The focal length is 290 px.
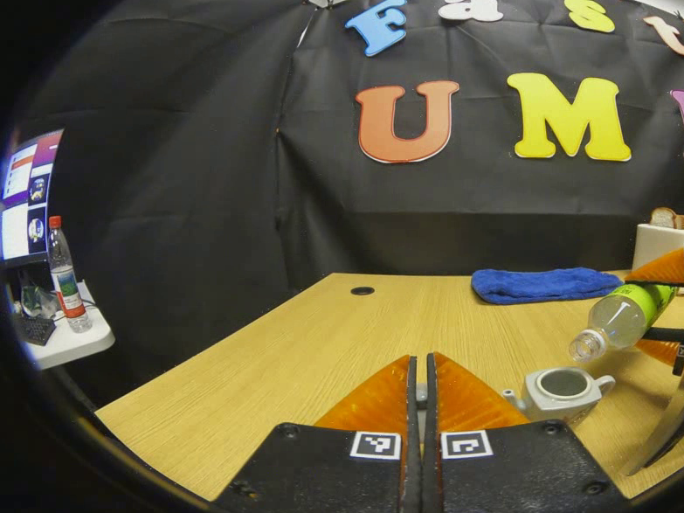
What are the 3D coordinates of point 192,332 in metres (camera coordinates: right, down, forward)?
(-0.458, 0.251, 0.717)

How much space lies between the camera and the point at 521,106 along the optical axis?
511mm

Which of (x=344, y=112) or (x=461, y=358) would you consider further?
(x=344, y=112)

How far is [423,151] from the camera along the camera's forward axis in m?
0.672

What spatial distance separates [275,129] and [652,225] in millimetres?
1115

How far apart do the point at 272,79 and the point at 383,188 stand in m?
0.607

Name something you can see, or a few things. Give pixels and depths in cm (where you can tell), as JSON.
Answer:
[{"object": "bottle", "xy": [622, 317], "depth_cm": 12.7}, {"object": "white toaster", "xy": [664, 240]}, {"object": "teapot", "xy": [559, 386]}, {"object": "blue towel", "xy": [544, 284], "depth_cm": 45.4}]

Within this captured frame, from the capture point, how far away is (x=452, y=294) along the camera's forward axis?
55.1 centimetres

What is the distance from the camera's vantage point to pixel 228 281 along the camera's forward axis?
78.7 centimetres

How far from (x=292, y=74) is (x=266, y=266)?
2.495ft

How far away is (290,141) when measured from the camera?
82.5cm

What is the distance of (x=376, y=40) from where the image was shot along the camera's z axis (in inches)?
27.00

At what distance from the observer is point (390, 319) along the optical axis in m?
0.462

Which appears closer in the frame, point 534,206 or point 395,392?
point 395,392

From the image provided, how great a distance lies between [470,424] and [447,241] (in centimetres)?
65.0

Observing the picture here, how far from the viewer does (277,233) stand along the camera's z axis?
34.83 inches

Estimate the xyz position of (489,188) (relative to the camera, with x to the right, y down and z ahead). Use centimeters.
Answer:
(35.8, -19.3, 59.8)

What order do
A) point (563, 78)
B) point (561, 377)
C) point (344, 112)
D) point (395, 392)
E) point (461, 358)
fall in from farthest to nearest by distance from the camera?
point (344, 112)
point (563, 78)
point (461, 358)
point (561, 377)
point (395, 392)
